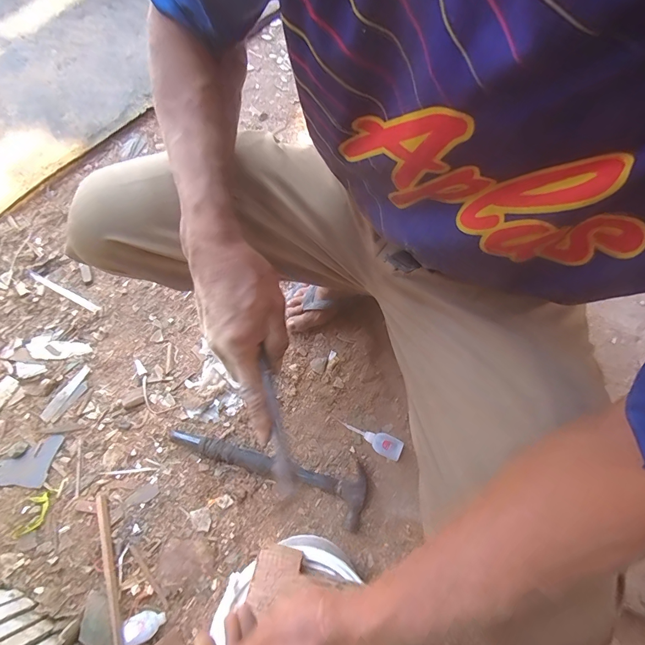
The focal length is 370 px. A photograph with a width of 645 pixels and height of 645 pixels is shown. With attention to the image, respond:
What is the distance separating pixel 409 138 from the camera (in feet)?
0.72

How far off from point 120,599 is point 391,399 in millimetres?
513

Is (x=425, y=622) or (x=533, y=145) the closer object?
(x=533, y=145)

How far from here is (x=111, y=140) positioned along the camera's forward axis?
92.3 centimetres

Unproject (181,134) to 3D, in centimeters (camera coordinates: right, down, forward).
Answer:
(-11.8, -15.7, 30.9)

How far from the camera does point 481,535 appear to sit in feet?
0.86

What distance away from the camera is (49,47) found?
106.5 cm

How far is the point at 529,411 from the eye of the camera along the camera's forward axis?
31.2 cm

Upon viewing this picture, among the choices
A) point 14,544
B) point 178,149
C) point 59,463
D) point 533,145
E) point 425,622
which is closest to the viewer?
point 533,145

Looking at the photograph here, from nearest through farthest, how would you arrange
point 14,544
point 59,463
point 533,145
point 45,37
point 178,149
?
point 533,145 < point 178,149 < point 14,544 < point 59,463 < point 45,37

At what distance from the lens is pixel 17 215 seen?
846 mm

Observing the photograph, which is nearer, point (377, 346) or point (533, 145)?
point (533, 145)

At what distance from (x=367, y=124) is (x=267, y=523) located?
1.911ft

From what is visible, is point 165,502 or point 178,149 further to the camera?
point 165,502

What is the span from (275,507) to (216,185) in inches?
20.11

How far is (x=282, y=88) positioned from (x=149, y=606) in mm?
1176

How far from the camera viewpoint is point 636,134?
15.8 centimetres

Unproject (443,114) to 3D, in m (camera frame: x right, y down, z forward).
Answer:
(0.061, -0.104, 0.186)

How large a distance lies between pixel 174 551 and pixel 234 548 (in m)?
0.09

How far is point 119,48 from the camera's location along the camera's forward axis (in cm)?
107.7

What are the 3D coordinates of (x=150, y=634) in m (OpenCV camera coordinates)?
(-0.246, 0.446, 0.529)

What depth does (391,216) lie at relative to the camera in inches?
12.48

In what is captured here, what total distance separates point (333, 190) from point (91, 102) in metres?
0.89
